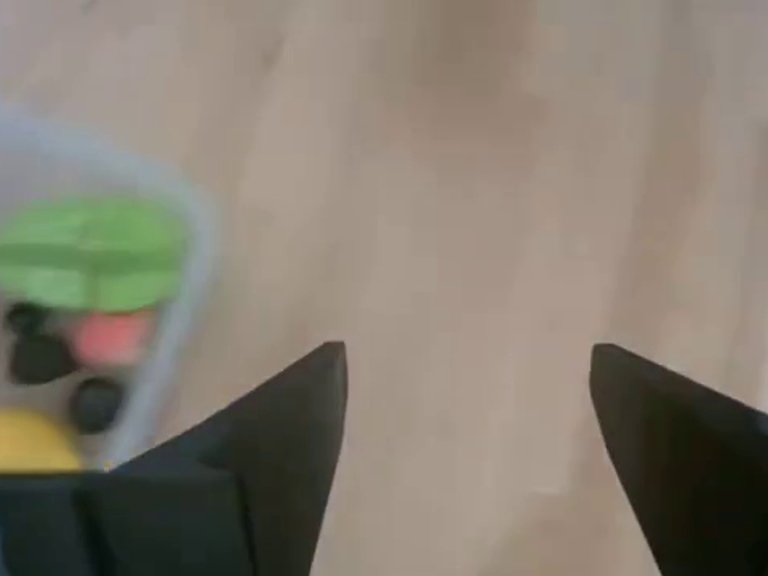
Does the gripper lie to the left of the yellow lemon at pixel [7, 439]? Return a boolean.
false
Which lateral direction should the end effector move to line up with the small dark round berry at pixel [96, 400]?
left
